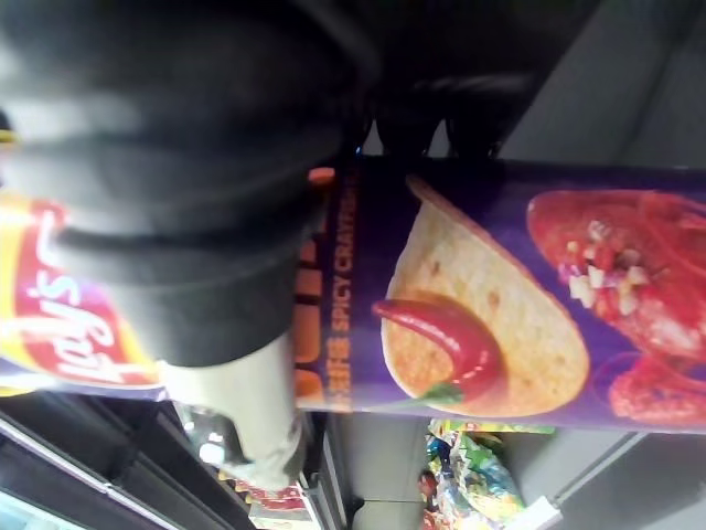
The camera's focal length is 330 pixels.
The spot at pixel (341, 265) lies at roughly 7.2 centimetres from the camera.
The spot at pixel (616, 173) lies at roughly 7.7 centimetres from the camera.
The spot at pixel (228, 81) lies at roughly 4.1 centimetres from the camera.
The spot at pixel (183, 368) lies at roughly 6.2 centimetres from the camera.
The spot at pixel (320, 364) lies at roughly 7.5 centimetres from the camera.
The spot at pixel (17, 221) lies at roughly 7.0 centimetres from the camera.
